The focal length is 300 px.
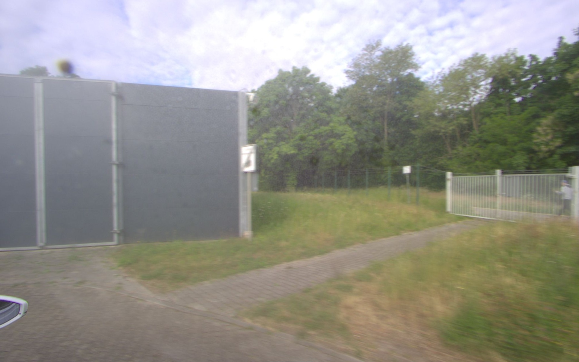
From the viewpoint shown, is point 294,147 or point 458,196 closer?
point 458,196

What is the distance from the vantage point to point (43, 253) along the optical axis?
626 cm

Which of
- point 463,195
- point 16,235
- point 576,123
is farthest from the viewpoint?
point 576,123

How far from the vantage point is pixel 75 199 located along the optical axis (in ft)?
22.1

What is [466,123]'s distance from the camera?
31.9 m

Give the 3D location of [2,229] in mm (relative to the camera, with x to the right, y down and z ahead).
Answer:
(-6253, 897, 6445)

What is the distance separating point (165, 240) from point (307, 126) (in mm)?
26052

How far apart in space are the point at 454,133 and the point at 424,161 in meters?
4.70

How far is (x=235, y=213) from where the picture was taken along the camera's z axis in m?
7.69

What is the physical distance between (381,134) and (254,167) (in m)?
38.7

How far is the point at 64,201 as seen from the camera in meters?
6.71

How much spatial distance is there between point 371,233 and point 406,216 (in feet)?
10.4

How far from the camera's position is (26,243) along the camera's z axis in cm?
655

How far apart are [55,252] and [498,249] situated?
28.5 feet

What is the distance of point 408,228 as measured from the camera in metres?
9.52

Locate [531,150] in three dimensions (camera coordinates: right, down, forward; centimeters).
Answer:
(1750, -253, 2149)

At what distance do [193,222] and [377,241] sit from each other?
479cm

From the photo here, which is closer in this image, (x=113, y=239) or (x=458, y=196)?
(x=113, y=239)

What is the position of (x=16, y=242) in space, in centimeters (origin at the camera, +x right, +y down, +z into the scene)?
(-600, 117, 649)

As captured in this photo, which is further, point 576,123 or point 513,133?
point 513,133

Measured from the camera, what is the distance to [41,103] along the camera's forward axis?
6560mm

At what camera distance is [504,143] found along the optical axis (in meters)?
25.4

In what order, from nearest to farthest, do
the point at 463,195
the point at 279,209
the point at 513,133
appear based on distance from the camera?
the point at 279,209 → the point at 463,195 → the point at 513,133
